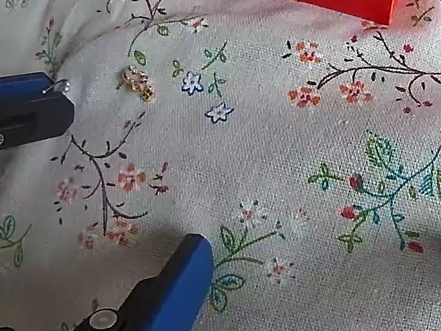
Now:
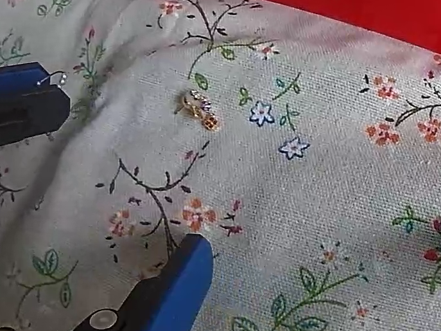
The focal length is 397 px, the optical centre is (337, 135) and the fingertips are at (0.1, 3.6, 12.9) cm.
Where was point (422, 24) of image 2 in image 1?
out of view
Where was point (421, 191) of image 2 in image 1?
[337, 149]
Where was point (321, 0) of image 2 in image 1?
out of view
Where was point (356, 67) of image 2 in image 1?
[279, 34]
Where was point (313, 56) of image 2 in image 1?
[239, 27]
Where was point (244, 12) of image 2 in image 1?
out of view
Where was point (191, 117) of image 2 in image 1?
[130, 91]
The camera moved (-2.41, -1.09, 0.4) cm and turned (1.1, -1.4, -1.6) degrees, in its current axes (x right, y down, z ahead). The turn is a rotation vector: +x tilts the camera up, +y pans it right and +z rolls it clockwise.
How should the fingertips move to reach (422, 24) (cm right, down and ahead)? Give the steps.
In image 1: out of view, so can't triangulate
Estimated depth: about 14.5 cm
Right of the camera: about 3.3 cm
Down from the camera: about -4.3 cm
Offset = (right, down, depth) - fingertips = (3.3, -4.3, 14.5) - (0.1, 3.6, 12.9) = (3.2, -7.9, 1.6) cm
Between the fingers? no
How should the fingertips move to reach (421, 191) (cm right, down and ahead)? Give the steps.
In image 1: (337, 149)
Lens distortion: small
With the camera's turn undone = (337, 149) rotated by (-1.1, 1.4, 1.6) degrees = (346, 157)
Parallax in x = 346 - 421 = -75 px
Pixels from centre = 346 - 337 = 9 px
Depth = (focal length * move right - pixels from centre * move ahead) / parallax = (397 * (-2.41) - 9 * 0.4) / (-75) = (-956.77 - 3.6) / (-75) = -960.37 / (-75) = 12.8 cm
Right of the camera = (x - centre x) * depth / focal length = (421 - 337) * 12.8 / 397 = 2.7 cm
Down from the camera = (y - centre y) * depth / focal length = (191 - 135) * 12.8 / 397 = 1.8 cm
Offset = (right, down, depth) - fingertips = (2.7, 1.8, 12.8) - (0.1, 3.6, 12.9) = (2.6, -1.8, -0.1) cm
Between the fingers? maybe
